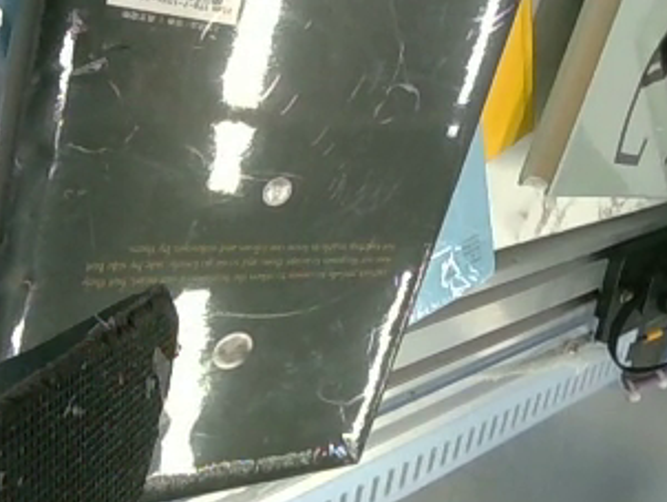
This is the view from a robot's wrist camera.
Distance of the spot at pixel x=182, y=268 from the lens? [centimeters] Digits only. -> 26.7
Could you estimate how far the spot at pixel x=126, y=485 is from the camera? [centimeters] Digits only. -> 13.2
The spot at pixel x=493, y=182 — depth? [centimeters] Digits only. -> 41.5
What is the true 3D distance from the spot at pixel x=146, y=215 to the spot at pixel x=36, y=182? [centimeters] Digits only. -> 3.2
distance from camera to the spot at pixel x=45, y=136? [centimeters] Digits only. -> 22.5
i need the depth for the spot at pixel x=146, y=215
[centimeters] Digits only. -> 25.1
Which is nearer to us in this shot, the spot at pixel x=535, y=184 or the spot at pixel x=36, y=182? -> spot at pixel x=36, y=182
